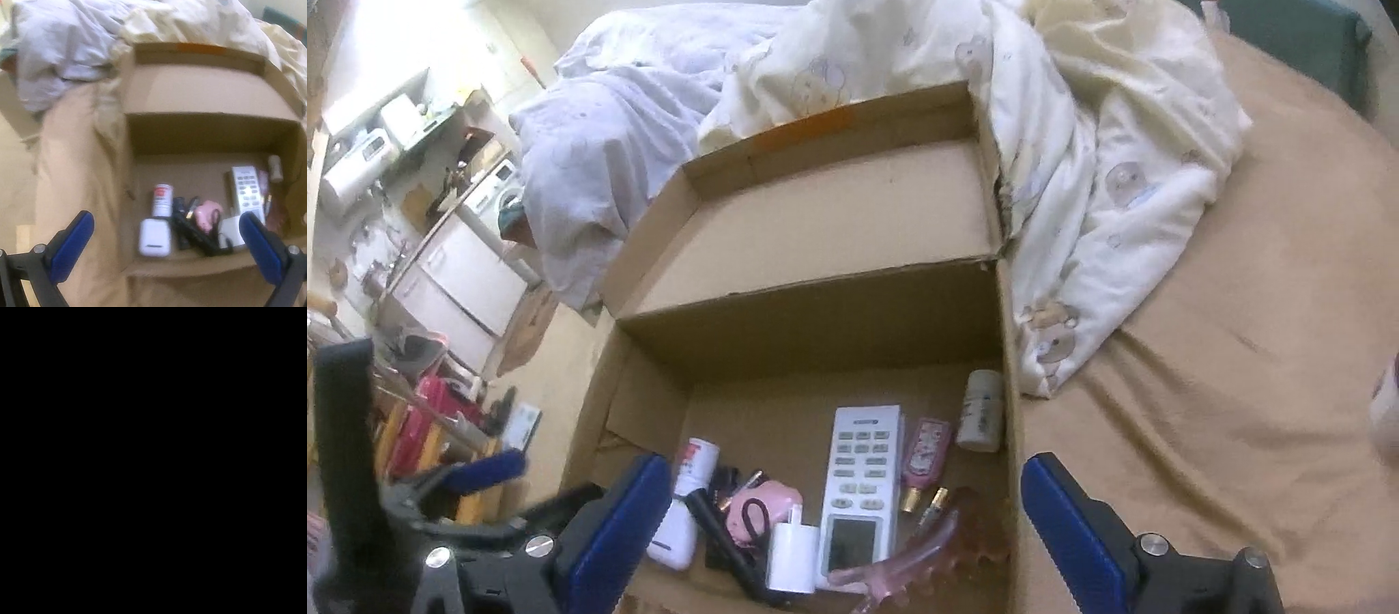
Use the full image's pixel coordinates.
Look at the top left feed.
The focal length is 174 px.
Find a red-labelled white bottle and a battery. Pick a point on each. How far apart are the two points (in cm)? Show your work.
Red-labelled white bottle: at (162, 199), depth ≈ 24.7 cm
Battery: at (192, 207), depth ≈ 25.5 cm
Difference in the image plane ≈ 4.8 cm
Depth difference = 25.5 - 24.7 = 0.8 cm
Straight-line distance = √(difference in the image plane² + depth difference²) = √(4.8² + 0.8²) = 4.9 cm
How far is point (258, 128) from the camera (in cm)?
24.4
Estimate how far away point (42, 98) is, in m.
0.337
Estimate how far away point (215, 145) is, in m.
0.287
